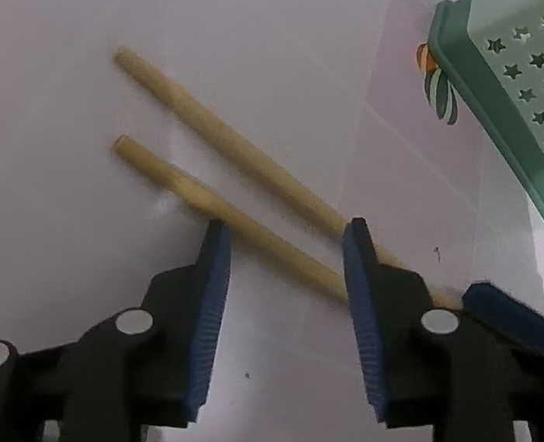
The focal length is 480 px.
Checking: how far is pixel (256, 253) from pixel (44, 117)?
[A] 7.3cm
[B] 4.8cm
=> A
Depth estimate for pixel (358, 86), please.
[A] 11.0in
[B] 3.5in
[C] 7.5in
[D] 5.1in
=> C
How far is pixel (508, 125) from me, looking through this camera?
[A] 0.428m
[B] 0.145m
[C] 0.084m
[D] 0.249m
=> D
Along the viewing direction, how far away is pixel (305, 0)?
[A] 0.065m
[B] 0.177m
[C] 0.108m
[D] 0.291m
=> B
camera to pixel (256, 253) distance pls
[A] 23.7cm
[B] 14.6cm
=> B
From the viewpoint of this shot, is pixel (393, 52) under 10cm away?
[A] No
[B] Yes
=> A
